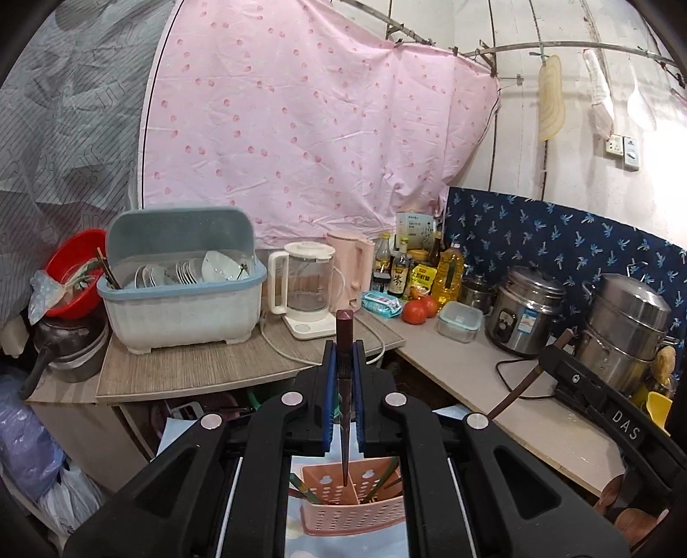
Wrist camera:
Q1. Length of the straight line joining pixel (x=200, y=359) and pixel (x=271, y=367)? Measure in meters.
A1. Approx. 0.167 m

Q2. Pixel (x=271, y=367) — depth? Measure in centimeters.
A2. Approx. 54.5 cm

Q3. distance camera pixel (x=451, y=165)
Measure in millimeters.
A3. Approx. 1091 mm

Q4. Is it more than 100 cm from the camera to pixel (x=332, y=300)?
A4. Nope

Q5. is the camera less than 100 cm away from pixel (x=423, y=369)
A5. Yep

